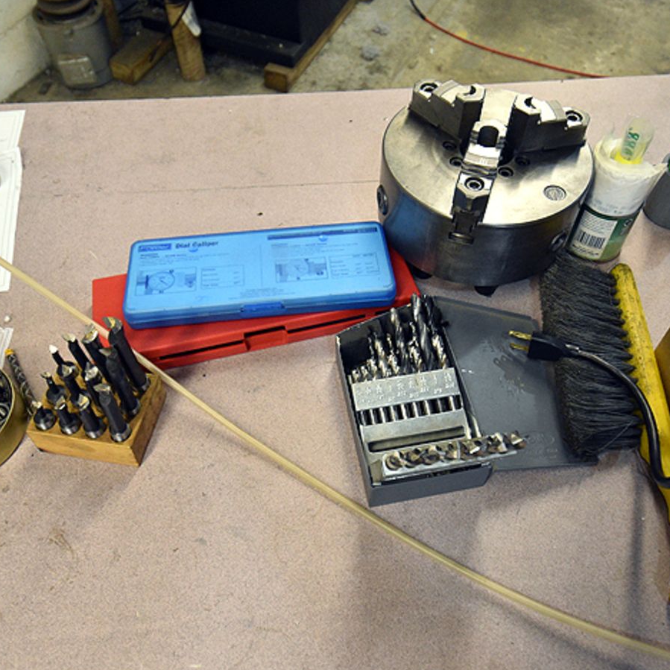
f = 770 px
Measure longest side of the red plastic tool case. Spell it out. Two hundred sixty-eight millimetres
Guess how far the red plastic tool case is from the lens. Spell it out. Six hundred thirty-eight millimetres
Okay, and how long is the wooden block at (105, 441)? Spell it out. Ninety-four millimetres
